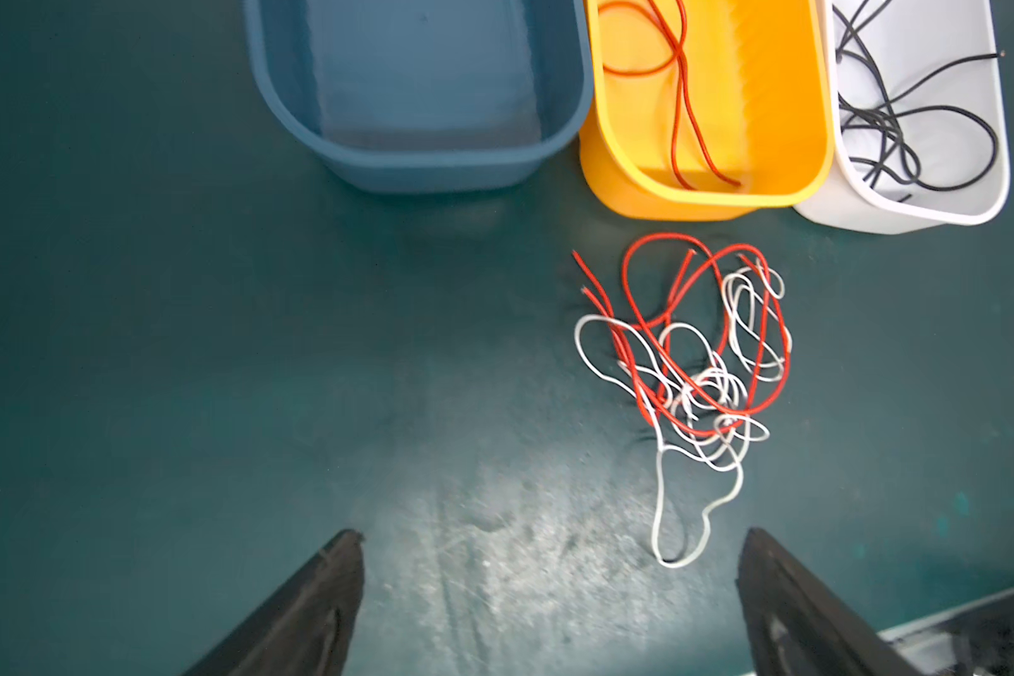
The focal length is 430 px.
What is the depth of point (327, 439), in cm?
23.3
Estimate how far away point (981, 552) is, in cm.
34.3
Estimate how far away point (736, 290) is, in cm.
30.9
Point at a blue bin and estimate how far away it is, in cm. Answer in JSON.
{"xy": [423, 55], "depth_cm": 27.1}
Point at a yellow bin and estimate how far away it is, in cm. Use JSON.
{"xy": [760, 89], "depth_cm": 32.0}
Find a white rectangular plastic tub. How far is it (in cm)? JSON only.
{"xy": [937, 23], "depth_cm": 35.9}
